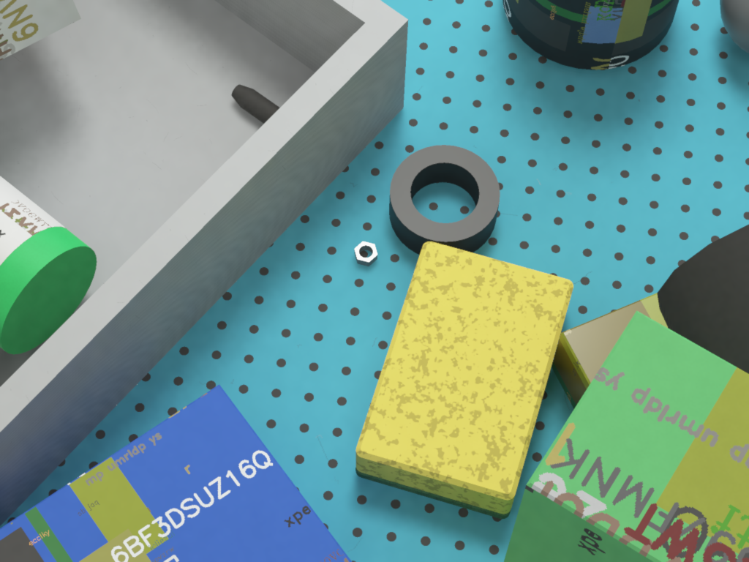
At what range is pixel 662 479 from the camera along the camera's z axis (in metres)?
0.420

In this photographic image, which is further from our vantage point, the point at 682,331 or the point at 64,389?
the point at 64,389

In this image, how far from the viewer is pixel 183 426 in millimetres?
686

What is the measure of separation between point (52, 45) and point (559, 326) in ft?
0.954

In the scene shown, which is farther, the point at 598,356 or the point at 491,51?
the point at 491,51

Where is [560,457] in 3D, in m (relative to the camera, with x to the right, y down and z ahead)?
(0.047, 0.044, 0.422)

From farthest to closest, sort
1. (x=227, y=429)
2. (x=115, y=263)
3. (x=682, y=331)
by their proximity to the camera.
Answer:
(x=115, y=263) > (x=227, y=429) > (x=682, y=331)

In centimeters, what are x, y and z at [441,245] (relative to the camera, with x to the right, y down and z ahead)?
(3.0, -1.6, 75.6)

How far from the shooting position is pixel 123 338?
710 mm

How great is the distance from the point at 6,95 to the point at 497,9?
0.809 ft

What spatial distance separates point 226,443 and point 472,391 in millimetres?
112

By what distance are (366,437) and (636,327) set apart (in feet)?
0.955

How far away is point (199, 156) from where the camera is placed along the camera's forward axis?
0.803 metres

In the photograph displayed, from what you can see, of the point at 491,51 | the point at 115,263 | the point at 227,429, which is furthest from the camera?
the point at 491,51

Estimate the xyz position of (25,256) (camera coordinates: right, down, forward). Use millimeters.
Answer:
(-148, -10, 714)

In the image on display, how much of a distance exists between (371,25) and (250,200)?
0.097 m

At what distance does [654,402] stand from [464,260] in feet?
1.073

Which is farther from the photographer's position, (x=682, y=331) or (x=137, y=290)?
(x=137, y=290)

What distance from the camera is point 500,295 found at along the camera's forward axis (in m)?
0.745

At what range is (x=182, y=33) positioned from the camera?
2.736ft

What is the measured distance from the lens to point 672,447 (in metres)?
0.424

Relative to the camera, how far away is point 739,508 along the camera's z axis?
16.43 inches

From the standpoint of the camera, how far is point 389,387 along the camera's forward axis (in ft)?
2.379
